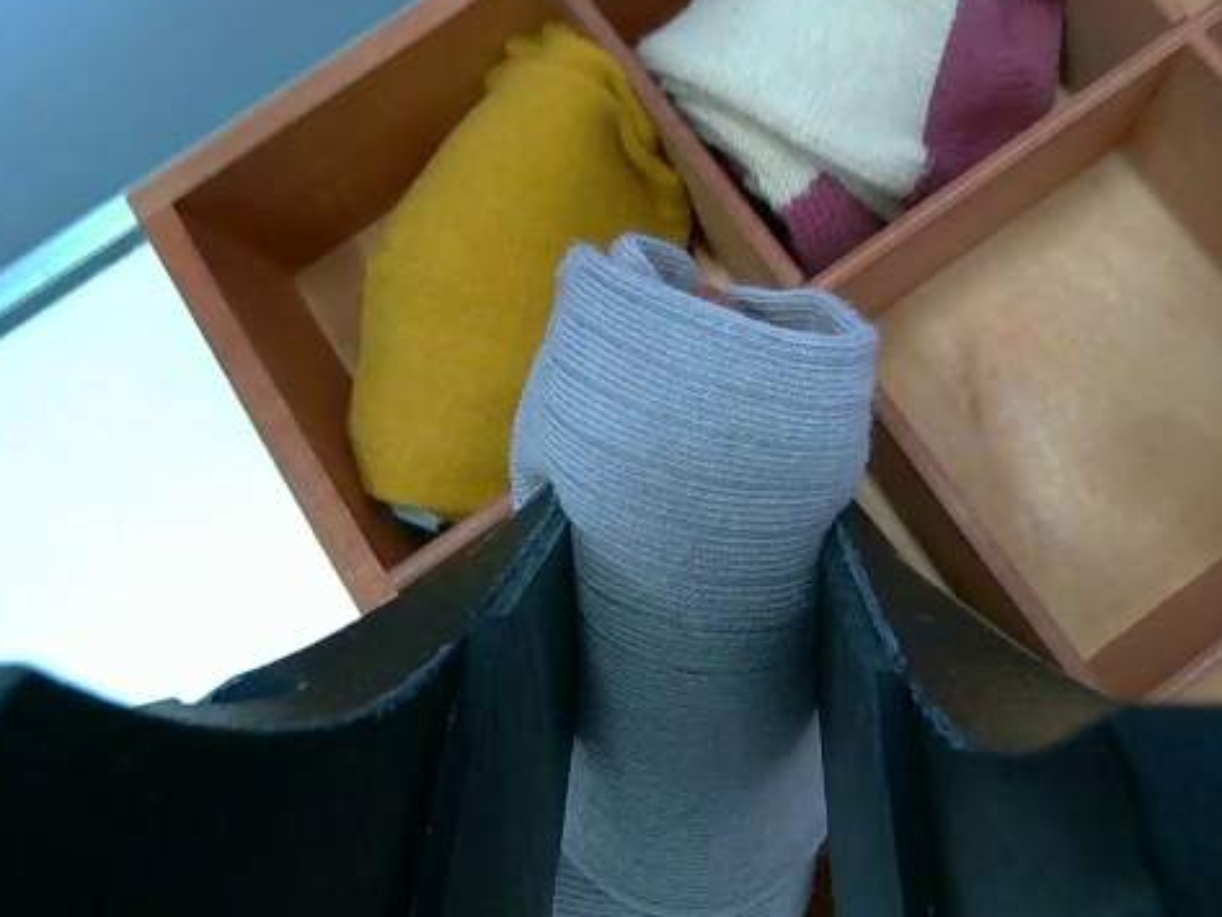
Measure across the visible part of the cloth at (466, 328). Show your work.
Physical span ≈ 8.4 cm
Edges: (364, 476), (632, 92)
Span in pixels = √((632 - 364)² + (476 - 92)²) = 468 px
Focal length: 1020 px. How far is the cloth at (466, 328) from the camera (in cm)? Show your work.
Distance from the camera = focal length × physical span / span in pixels = 1020 × 8.4 / 468 = 18.3 cm
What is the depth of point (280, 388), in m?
0.176
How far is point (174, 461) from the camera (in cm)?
22.4
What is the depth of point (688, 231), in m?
0.206
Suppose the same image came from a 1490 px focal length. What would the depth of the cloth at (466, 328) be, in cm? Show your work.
Distance from the camera = focal length × physical span / span in pixels = 1490 × 8.4 / 468 = 26.7 cm
